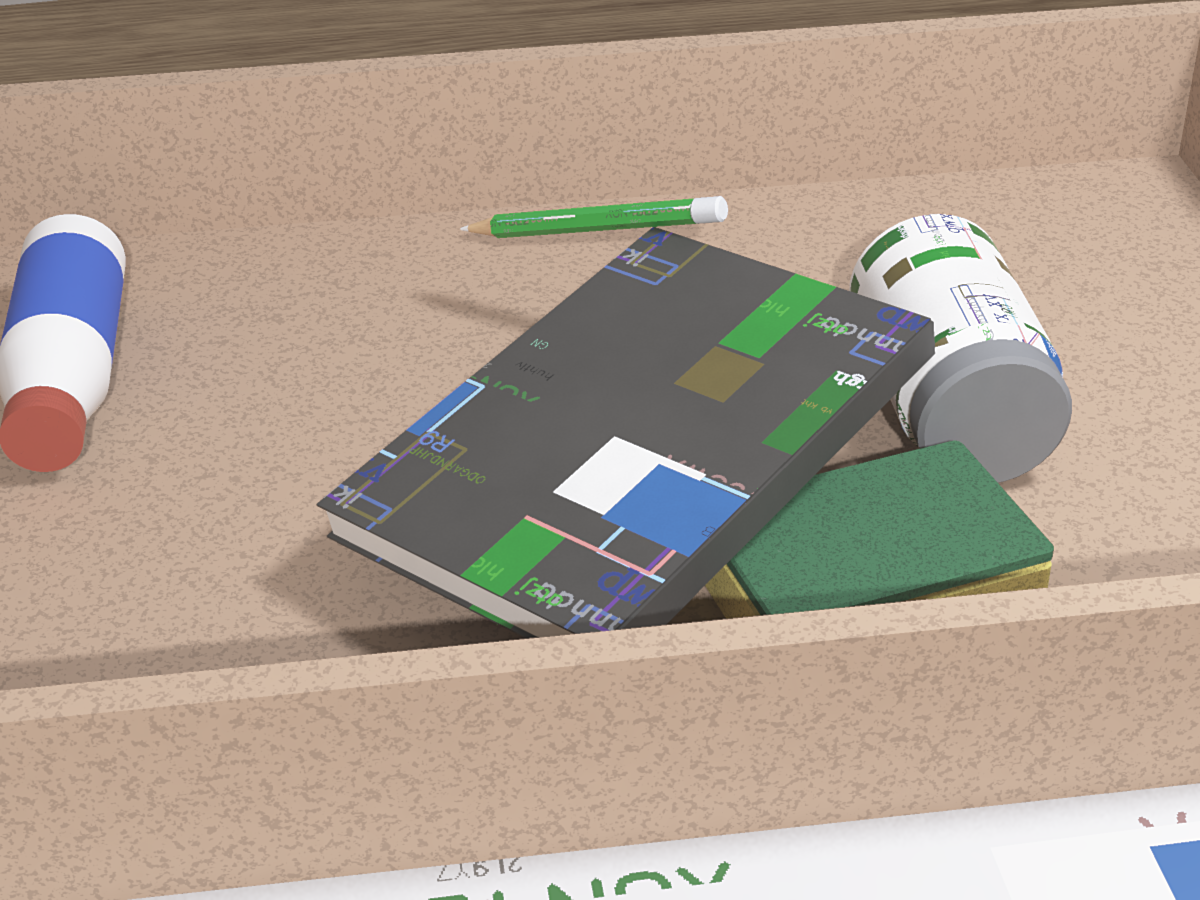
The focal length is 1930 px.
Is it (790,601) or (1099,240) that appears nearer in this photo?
(790,601)

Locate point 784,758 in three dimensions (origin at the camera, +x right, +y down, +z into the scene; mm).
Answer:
(54, 90, 566)

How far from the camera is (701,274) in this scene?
72.2 cm

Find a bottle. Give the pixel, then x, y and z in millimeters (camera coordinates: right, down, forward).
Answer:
(59,339), at (-204, -42, 729)

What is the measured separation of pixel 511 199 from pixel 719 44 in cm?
11.7

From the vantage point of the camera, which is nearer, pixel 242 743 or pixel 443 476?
pixel 242 743

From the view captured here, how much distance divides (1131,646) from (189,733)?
0.879ft

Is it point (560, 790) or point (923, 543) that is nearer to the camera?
point (560, 790)

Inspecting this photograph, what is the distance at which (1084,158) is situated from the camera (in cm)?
91.0

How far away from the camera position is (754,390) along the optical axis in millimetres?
665

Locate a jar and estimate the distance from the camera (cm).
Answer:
(977, 345), 68.2 cm

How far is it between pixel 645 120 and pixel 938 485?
278 mm

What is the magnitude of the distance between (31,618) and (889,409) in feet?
1.079

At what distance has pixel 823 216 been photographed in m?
0.874

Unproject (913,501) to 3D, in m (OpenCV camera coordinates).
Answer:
(0.107, 0.018, 0.657)

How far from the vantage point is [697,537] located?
24.11 inches

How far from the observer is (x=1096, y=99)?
0.892 metres

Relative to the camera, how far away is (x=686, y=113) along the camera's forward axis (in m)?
0.870

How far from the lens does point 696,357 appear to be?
0.684 m
